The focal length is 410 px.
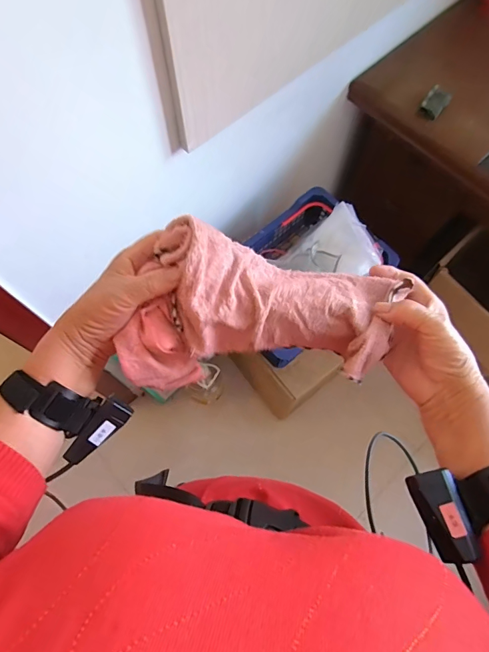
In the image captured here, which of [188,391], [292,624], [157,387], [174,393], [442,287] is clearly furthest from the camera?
[174,393]

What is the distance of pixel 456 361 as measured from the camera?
0.364 m

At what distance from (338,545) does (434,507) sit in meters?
0.106

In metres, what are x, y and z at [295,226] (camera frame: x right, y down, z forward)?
(0.130, -0.253, 1.040)

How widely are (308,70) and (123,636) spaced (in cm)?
88.5

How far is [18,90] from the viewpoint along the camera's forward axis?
512 millimetres

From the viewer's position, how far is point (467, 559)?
314 mm

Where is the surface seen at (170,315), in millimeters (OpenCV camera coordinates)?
(-67, -10, 371)

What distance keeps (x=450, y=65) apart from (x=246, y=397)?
118.0 centimetres

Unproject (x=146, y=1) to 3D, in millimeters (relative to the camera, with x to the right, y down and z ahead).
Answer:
(-115, -380, 479)

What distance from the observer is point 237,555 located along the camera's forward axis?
25.1 centimetres

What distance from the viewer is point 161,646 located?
18.8 centimetres

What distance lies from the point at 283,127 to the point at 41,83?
50.3 cm

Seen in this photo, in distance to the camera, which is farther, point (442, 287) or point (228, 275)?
point (442, 287)

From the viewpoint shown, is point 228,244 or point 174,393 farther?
point 174,393

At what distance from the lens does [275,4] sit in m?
0.603

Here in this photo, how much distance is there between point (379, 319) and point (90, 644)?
317 mm

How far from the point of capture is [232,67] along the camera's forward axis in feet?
2.071

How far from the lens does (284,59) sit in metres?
0.709

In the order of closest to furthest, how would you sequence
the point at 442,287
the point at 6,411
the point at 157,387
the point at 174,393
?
the point at 6,411, the point at 157,387, the point at 442,287, the point at 174,393

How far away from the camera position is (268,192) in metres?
1.029

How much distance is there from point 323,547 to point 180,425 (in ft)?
4.185
